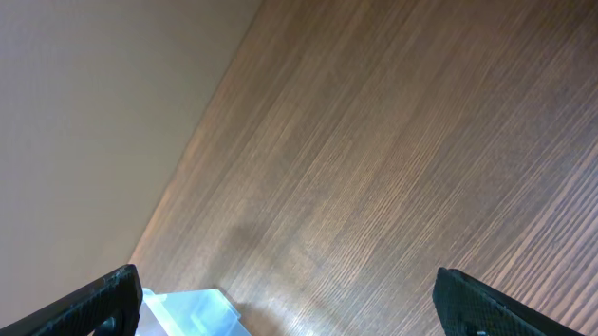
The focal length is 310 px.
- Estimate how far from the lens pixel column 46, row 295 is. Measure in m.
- 0.536 metres
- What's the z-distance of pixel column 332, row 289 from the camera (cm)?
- 40.9 centimetres
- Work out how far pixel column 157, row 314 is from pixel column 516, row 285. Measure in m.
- 0.407 metres
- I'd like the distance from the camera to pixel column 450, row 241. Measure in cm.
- 35.4 centimetres
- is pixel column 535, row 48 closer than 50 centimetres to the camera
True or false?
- True
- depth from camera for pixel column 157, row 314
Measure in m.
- 0.371 metres
